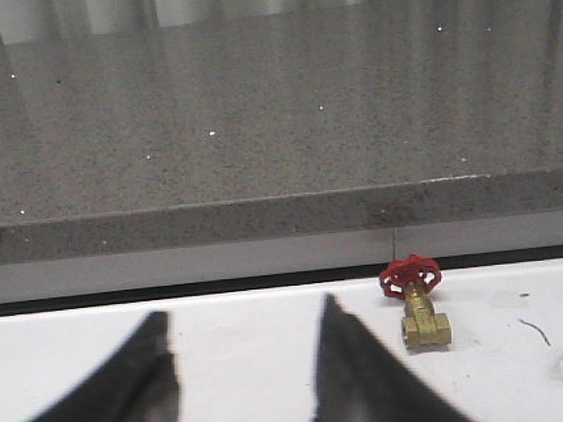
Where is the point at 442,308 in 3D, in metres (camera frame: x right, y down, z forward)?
(0.135, 0.082, 0.549)

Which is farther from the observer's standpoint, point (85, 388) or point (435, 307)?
point (435, 307)

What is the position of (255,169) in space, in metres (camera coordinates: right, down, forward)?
(-0.024, -0.038, 0.596)

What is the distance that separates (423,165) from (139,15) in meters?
0.730

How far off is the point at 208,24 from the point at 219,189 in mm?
598

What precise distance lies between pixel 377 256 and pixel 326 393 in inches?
19.17

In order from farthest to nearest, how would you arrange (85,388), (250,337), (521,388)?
(250,337) → (521,388) → (85,388)

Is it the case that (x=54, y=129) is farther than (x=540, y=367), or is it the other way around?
(x=54, y=129)

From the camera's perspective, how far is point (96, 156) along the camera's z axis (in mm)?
657

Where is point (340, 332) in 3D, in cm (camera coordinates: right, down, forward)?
(1.0, 2.1, 11.3)

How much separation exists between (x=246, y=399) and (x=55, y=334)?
7.62 inches

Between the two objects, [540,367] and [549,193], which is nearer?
[540,367]

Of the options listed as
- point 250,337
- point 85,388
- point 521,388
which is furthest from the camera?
point 250,337

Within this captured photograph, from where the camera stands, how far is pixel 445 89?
0.717 m

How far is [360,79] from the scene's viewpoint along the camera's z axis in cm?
77.4

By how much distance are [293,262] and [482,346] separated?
0.576 ft

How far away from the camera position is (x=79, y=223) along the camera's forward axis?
1.813ft

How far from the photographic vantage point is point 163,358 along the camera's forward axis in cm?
10.4

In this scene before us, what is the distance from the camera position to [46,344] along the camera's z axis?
55.3 centimetres

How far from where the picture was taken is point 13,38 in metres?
1.092

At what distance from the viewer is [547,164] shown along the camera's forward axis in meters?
0.550

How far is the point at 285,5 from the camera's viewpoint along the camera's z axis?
3.593 feet

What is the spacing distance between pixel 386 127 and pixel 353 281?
0.529 ft
